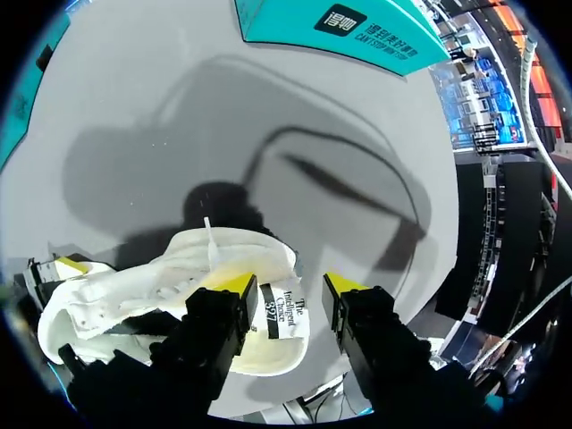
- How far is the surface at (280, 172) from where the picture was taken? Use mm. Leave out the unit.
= 203
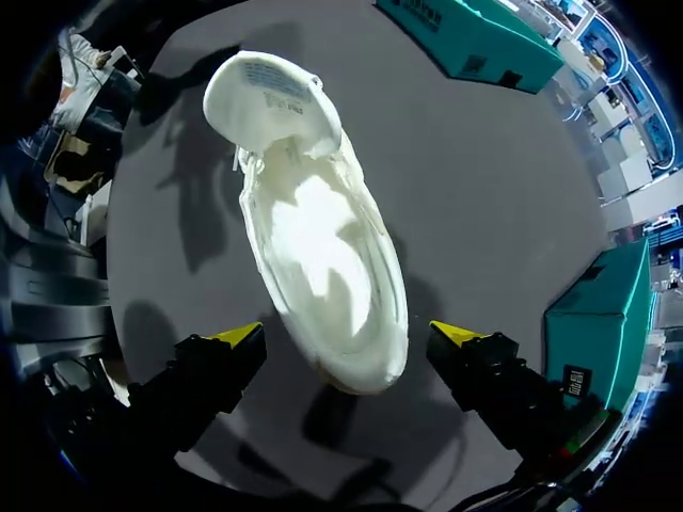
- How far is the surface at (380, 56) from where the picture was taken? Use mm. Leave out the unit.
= 278
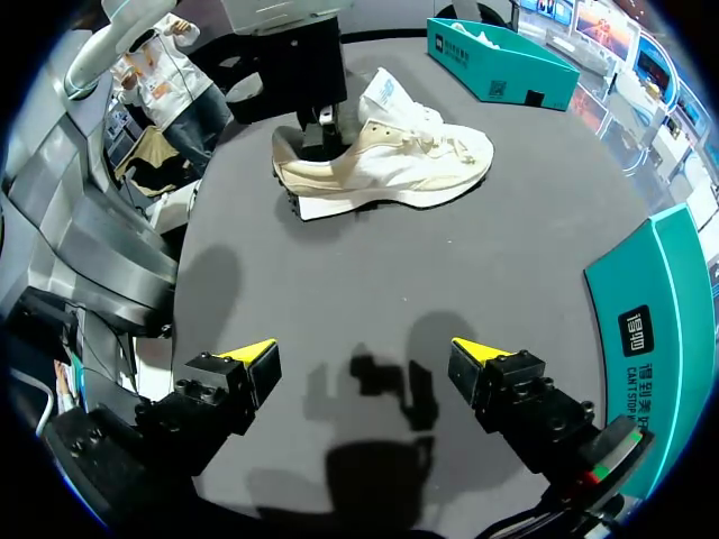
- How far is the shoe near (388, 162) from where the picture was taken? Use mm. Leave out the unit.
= 241
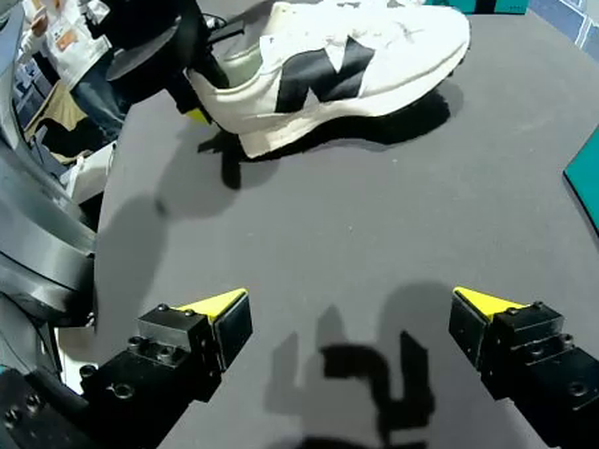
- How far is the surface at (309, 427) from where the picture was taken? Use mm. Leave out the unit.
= 194
